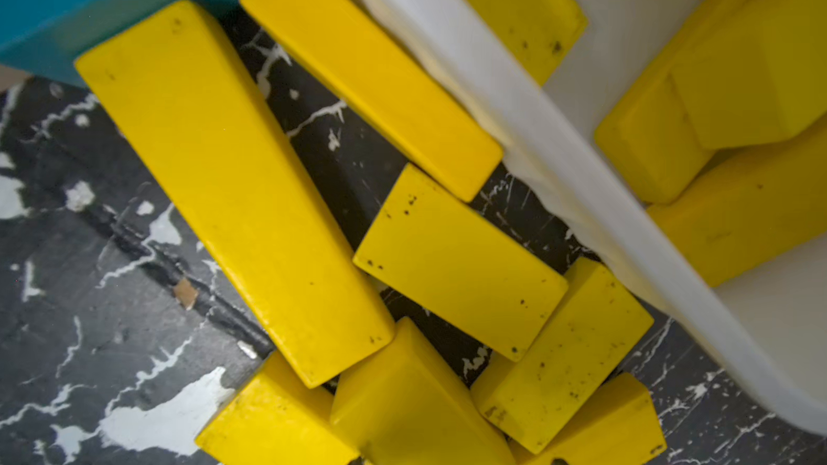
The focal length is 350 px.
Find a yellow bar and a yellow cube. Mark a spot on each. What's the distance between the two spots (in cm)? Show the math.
Yellow bar: at (168, 78), depth ≈ 7.9 cm
Yellow cube: at (496, 294), depth ≈ 10.6 cm
Difference in the image plane ≈ 8.9 cm
Depth difference = 10.6 - 7.9 = 2.7 cm
Total distance = √(difference in the image plane² + depth difference²) = √(8.9² + 2.7²) = 9.3 cm
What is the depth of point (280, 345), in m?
0.10
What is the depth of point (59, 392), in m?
0.10
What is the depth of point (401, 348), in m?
0.10
